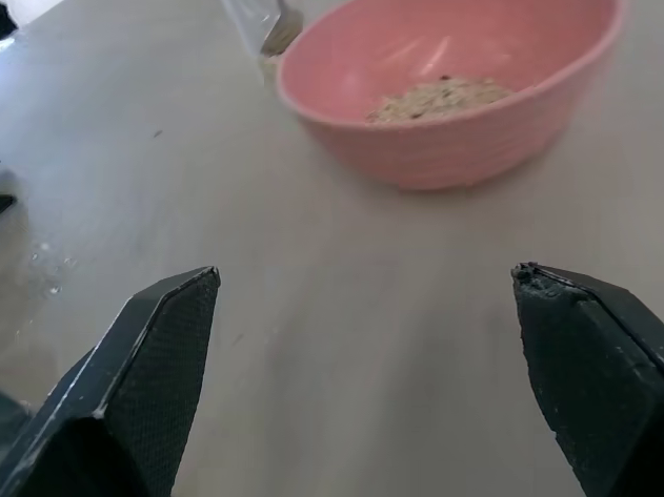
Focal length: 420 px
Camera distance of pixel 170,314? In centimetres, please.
7.3cm, roughly.
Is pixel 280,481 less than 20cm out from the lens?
Yes.
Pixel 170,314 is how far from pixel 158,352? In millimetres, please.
My estimate is 8mm.
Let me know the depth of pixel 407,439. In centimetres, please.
11.3cm, roughly.
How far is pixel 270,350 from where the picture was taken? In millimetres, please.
About 146mm from the camera.
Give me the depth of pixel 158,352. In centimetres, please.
Maybe 6.7cm.
